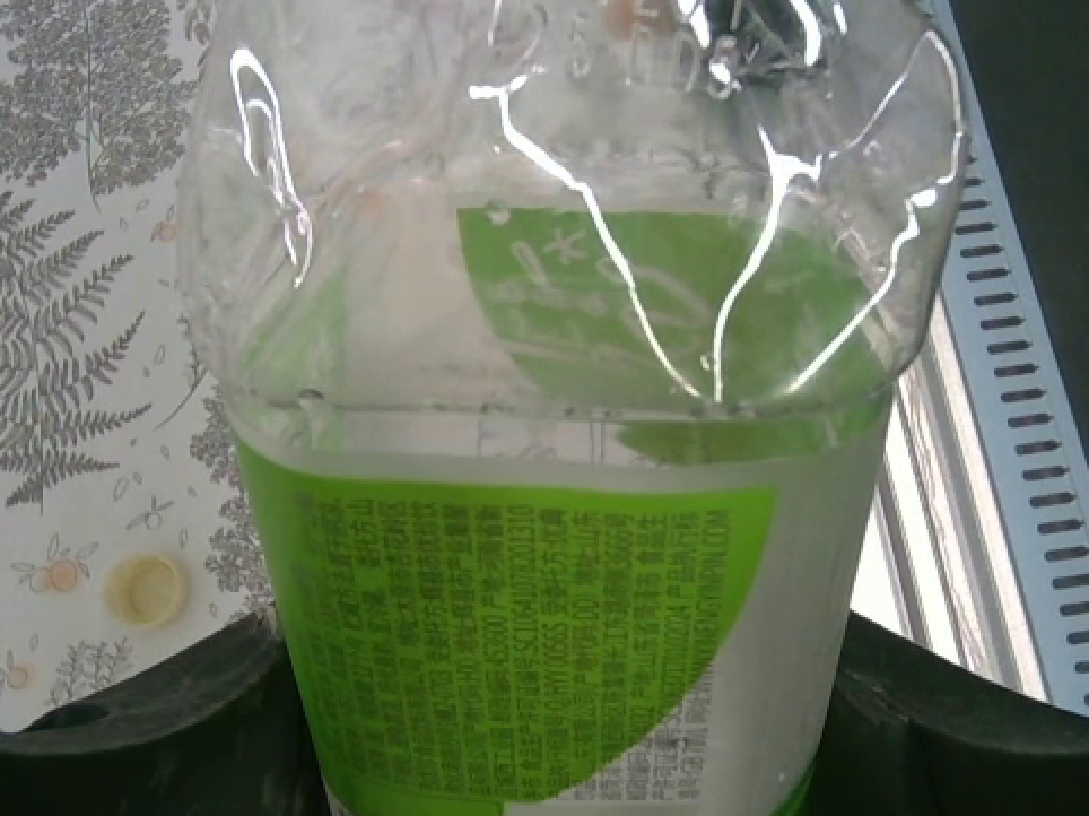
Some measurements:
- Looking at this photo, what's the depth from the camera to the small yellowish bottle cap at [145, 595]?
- It's about 35.8 cm away.
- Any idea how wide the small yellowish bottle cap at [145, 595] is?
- Roughly 3.3 cm.
